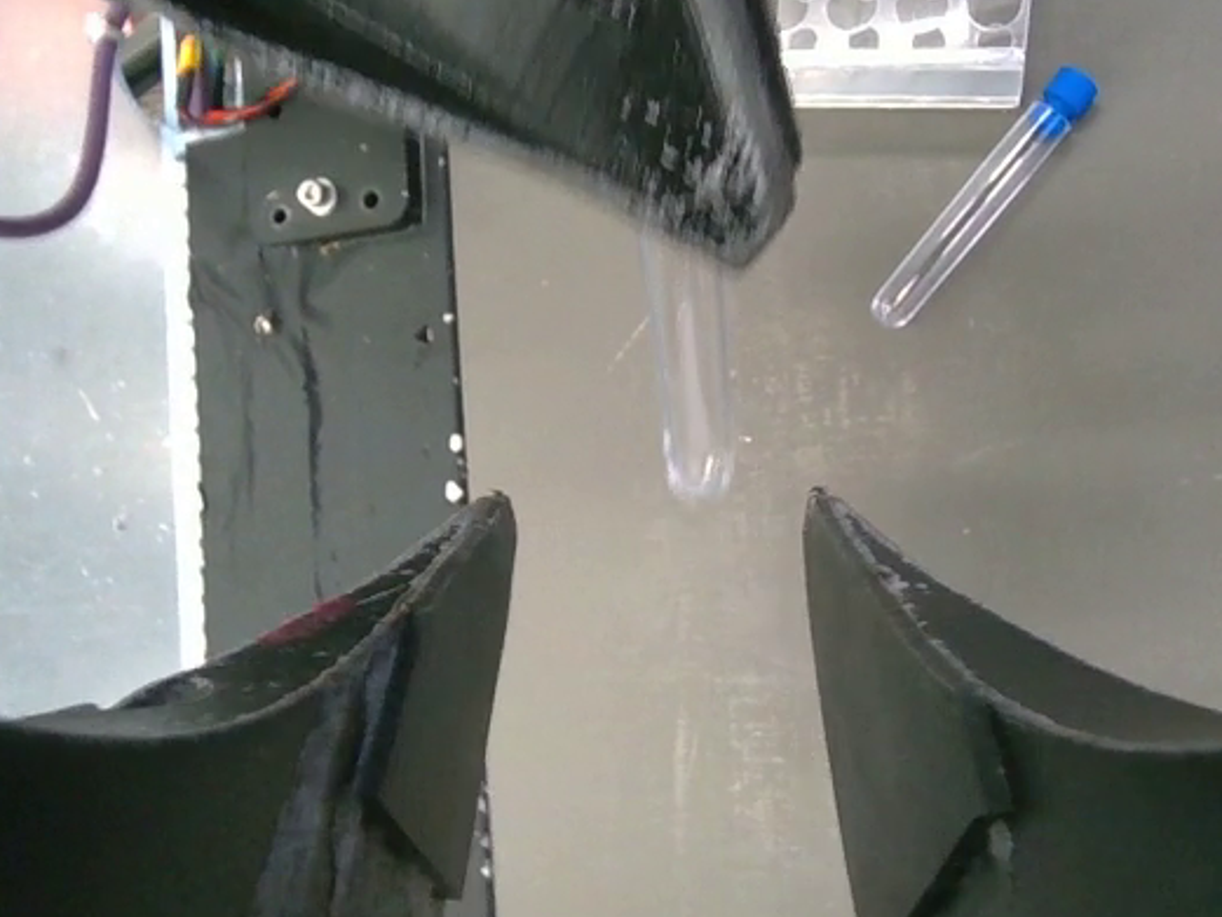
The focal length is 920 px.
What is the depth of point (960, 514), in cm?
27.2
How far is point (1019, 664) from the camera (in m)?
0.08
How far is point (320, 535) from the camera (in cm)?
33.7
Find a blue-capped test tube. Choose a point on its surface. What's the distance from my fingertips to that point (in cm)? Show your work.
Where the fingertips would meet: at (659, 519), depth ≈ 14.9 cm
Blue-capped test tube: at (1049, 118), depth ≈ 25.9 cm
Forward = object depth - fingertip depth = 25.9 - 14.9 = 11.0 cm
Right of the fingertips ≈ 10.8 cm
Down from the fingertips ≈ -9.8 cm
Distance = sqrt(forward^2 + right^2 + down^2) = sqrt(11.0^2 + 10.8^2 + (-9.8)^2) = 18.3 cm
